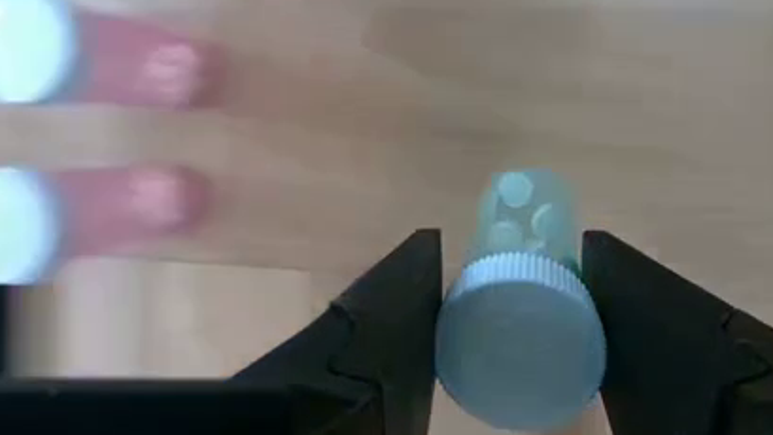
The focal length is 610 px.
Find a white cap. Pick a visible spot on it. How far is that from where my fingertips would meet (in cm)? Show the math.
Where the fingertips would meet: pixel (521, 261), depth: about 11.0 cm
White cap: pixel (522, 348), depth: about 8.6 cm
Ahead = object depth - fingertip depth = 8.6 - 11.0 = -2.4 cm
Right of the fingertips: about -0.2 cm
Down from the fingertips: about 0.8 cm
Distance = sqrt(ahead^2 + right^2 + down^2) = sqrt((-2.4)^2 + (-0.2)^2 + 0.8^2) = 2.5 cm
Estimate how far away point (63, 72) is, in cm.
13.3
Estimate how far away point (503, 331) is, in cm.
8.5
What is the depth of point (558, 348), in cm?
8.5
